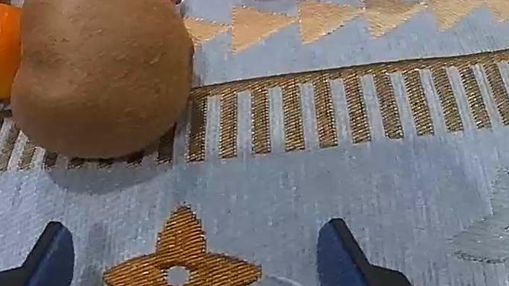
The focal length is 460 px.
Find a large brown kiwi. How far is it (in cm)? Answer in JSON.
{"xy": [103, 82], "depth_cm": 12.5}
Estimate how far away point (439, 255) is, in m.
0.11
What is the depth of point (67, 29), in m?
0.12
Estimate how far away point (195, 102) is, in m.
0.16
